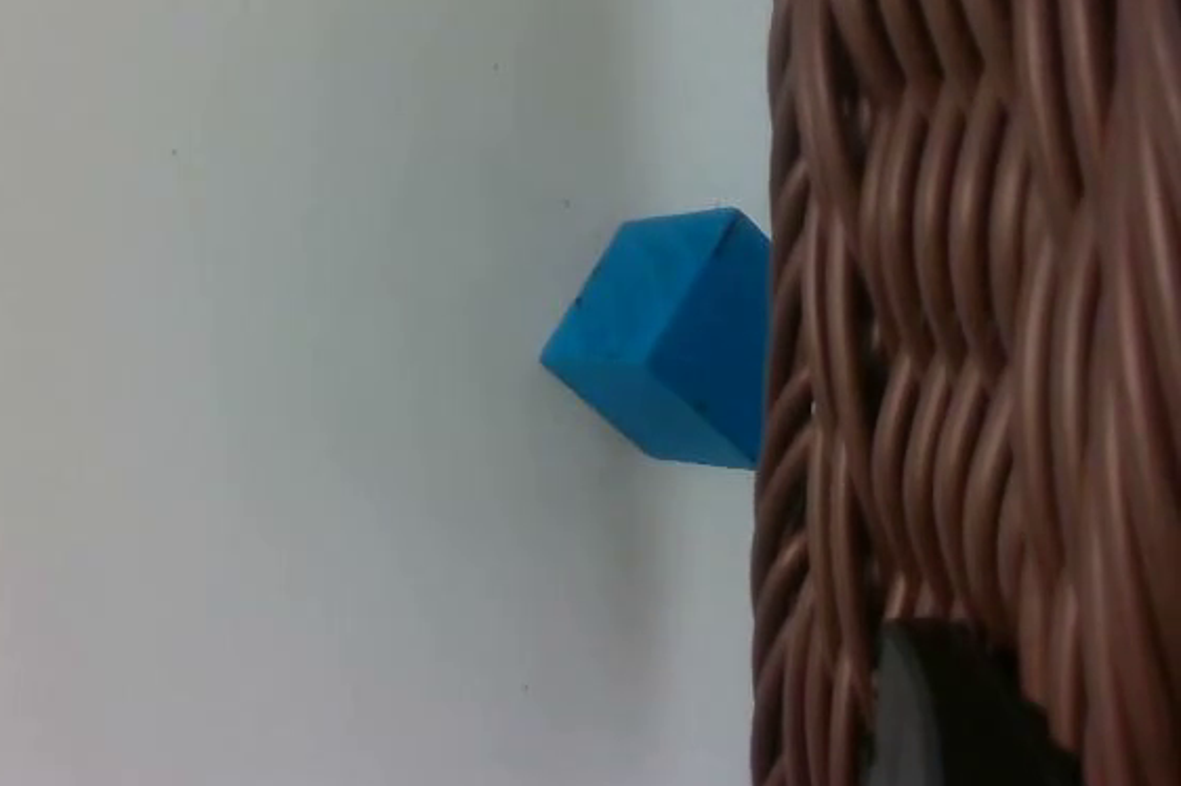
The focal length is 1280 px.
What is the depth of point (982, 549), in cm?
11.4
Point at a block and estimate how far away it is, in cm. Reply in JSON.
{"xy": [667, 339], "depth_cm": 32.2}
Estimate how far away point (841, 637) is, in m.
0.136
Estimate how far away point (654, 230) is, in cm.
35.7
